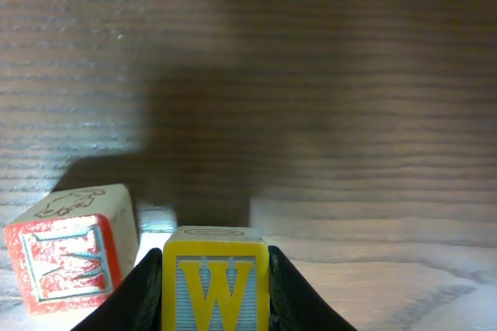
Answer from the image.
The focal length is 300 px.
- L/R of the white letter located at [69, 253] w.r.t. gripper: left
